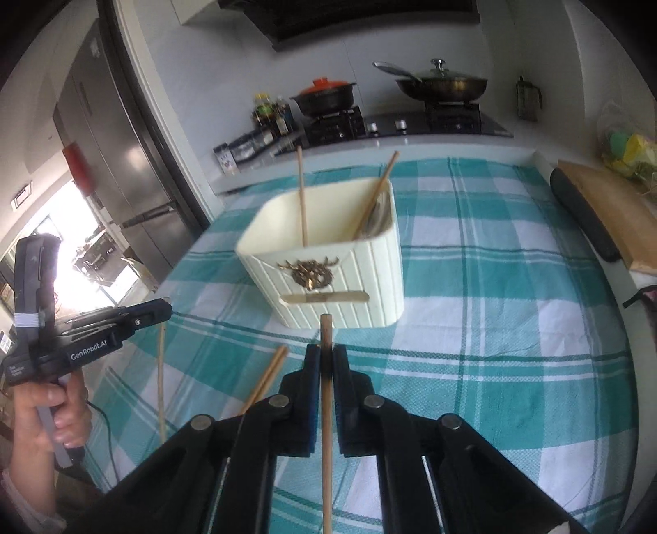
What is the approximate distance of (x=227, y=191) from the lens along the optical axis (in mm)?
809

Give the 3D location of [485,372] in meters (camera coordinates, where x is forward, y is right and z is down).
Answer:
(0.203, 0.160, 0.087)

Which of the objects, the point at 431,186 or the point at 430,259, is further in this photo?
the point at 431,186

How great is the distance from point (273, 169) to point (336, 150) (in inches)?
7.90

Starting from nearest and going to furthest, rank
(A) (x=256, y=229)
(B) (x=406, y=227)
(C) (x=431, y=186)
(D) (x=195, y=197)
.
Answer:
(A) (x=256, y=229)
(B) (x=406, y=227)
(C) (x=431, y=186)
(D) (x=195, y=197)

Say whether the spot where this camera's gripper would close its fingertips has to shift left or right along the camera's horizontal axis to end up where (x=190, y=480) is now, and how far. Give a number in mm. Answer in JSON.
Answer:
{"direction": "left", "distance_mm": 36}

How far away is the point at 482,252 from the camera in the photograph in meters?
0.304

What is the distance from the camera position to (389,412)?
0.074 metres

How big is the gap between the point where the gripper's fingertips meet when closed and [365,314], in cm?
14.1

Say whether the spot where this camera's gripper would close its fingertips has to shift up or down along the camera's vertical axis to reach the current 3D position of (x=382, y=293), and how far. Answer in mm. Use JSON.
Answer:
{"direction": "up", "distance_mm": 27}

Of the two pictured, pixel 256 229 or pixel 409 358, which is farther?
pixel 256 229

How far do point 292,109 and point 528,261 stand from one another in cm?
118.4

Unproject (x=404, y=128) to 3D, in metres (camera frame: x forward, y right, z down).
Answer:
(0.602, 0.230, -0.450)

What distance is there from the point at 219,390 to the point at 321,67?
1237mm

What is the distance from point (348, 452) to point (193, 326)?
0.381m

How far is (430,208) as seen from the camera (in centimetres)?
40.7

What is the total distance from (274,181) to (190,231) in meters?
0.486

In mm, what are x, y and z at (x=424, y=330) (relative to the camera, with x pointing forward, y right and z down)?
(259, 110, 51)

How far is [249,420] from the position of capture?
2.67 inches

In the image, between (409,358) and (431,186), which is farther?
(431,186)

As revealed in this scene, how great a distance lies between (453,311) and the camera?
26.2 centimetres

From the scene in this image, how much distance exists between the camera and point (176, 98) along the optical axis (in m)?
0.579

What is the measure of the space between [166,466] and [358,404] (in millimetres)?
67

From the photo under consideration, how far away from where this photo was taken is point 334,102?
695mm

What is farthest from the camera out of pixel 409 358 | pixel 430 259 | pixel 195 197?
pixel 195 197

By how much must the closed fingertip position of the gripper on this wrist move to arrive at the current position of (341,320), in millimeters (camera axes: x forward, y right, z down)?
(151, 17, 4)

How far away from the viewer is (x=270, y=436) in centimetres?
6.4
